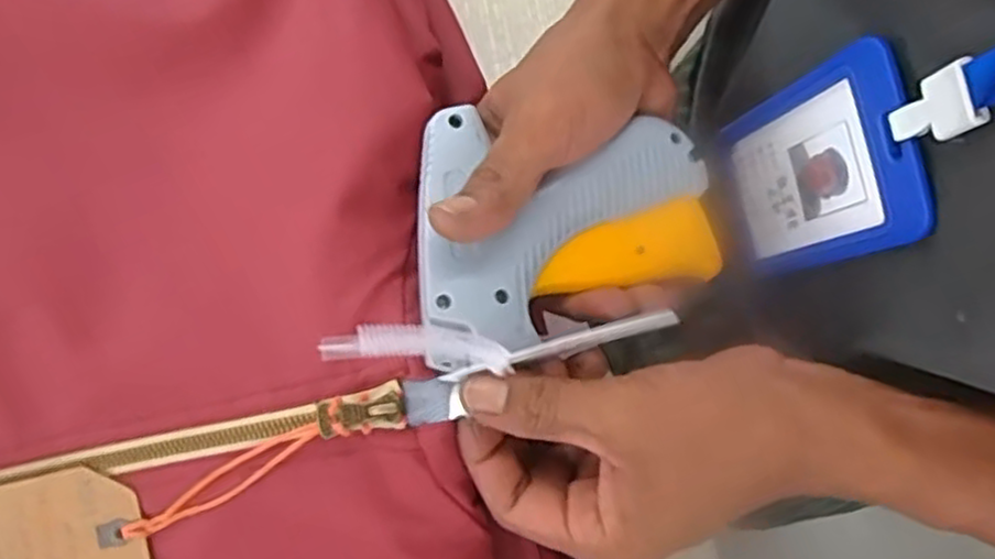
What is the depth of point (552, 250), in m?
0.273
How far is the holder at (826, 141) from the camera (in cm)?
29.3
